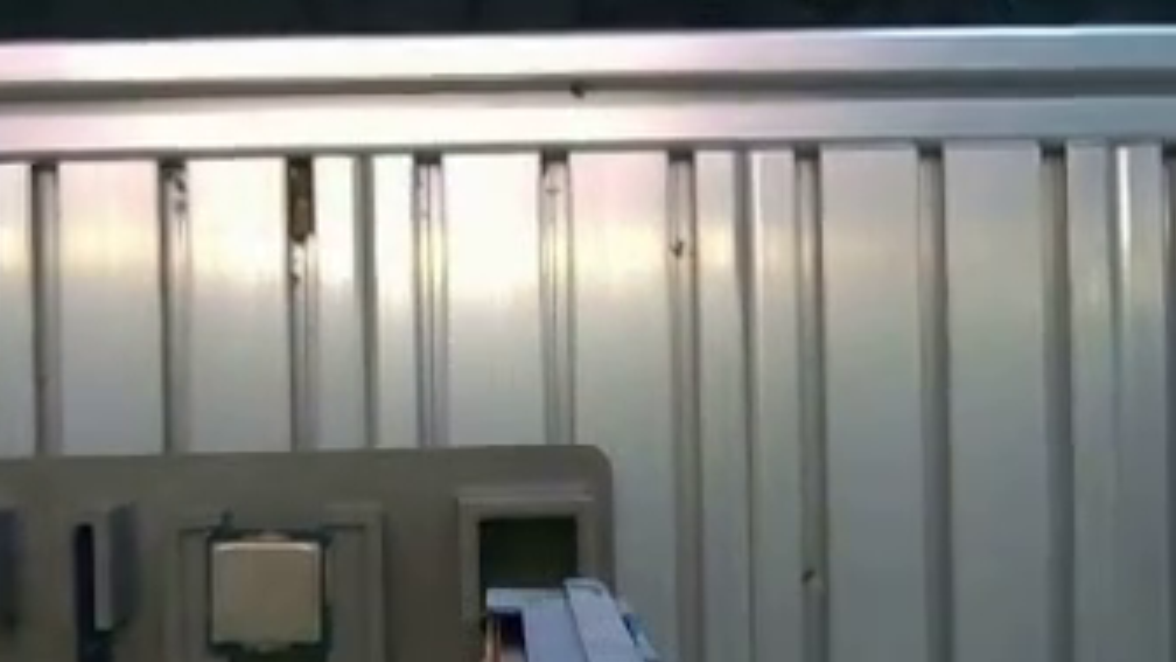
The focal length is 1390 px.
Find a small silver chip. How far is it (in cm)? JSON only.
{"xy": [271, 607], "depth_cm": 41.4}
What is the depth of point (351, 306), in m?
0.436
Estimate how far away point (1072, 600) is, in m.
0.442
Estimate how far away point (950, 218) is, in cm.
44.1
